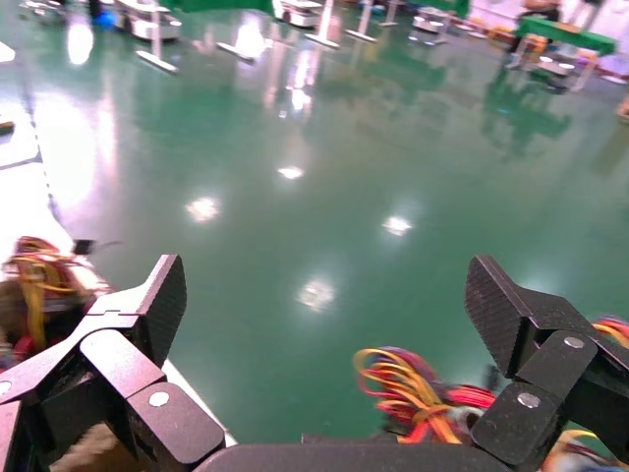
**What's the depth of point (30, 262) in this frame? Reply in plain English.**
Relative to the camera, point (30, 262) sits at a depth of 403 mm.

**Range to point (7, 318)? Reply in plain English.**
In this image, the depth of point (7, 318) is roughly 410 mm.

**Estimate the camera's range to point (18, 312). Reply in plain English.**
Point (18, 312) is at a depth of 413 mm.

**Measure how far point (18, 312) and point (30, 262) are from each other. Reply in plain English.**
The vector from point (18, 312) to point (30, 262) has a length of 56 mm.

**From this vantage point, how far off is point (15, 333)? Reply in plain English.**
Seen from the camera, point (15, 333) lies at a depth of 411 mm.

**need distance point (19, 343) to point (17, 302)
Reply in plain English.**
A straight line from point (19, 343) to point (17, 302) would be 43 mm long.

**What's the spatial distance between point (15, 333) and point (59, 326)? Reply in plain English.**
The distance from point (15, 333) to point (59, 326) is 50 mm.

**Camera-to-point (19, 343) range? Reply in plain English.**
In camera coordinates, point (19, 343) has a depth of 395 mm.

